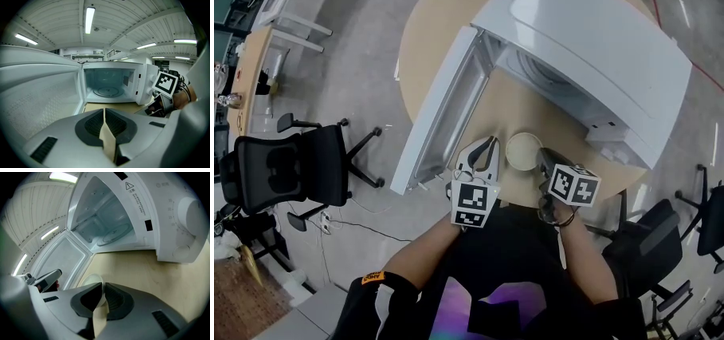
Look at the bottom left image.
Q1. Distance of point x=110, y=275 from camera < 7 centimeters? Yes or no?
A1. No.

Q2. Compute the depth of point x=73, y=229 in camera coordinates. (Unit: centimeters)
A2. 25 centimeters.

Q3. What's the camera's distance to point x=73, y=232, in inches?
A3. 10 inches.

